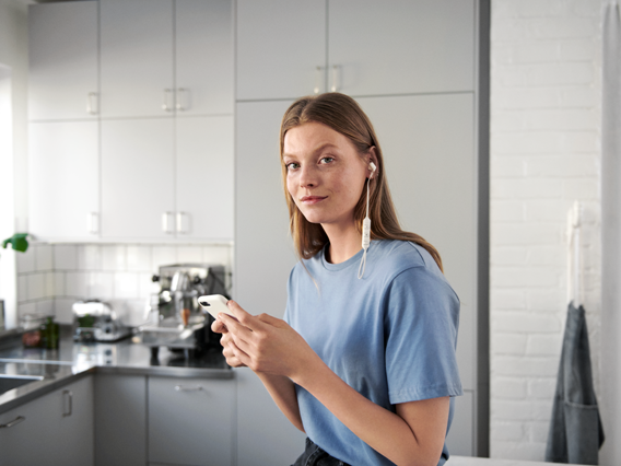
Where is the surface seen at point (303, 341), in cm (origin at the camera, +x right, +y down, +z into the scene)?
(-1, 20, 85)

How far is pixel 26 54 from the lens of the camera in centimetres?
278

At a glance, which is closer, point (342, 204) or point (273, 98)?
point (342, 204)

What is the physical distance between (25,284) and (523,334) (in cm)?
272

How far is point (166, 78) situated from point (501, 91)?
170 cm

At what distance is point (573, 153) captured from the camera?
1.93 meters

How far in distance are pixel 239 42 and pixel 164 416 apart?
5.85 ft

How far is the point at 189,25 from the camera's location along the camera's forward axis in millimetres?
2539

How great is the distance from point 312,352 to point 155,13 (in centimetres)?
238

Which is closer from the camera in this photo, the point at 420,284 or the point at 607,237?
the point at 420,284

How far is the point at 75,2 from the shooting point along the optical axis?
2656mm

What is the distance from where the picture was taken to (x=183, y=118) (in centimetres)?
255

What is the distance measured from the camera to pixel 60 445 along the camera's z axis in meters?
2.13

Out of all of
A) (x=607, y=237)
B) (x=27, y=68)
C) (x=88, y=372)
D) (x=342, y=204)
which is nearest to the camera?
(x=342, y=204)

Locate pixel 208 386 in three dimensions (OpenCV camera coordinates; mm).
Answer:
(-479, 721, 2228)

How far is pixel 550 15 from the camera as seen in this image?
1.93 m

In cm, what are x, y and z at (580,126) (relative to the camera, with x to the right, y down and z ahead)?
(112, -44, 193)

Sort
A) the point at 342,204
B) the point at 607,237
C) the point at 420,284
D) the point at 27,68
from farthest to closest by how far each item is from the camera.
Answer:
the point at 27,68
the point at 607,237
the point at 342,204
the point at 420,284

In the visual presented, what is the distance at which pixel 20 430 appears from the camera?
1.94 metres

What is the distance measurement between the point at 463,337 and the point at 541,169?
777 mm

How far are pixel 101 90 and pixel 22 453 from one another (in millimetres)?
1821

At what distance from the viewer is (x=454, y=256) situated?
1.98m

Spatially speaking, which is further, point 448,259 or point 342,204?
point 448,259
